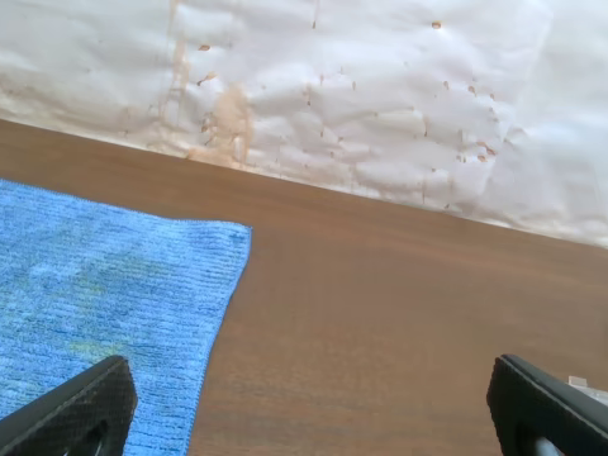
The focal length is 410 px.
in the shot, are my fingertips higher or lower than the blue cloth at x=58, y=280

Lower.

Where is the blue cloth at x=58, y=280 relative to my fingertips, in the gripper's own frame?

Left 8.5 inches, down 4.6 inches, forward 7.9 inches.

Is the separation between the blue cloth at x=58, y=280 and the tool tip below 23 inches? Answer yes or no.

Yes.

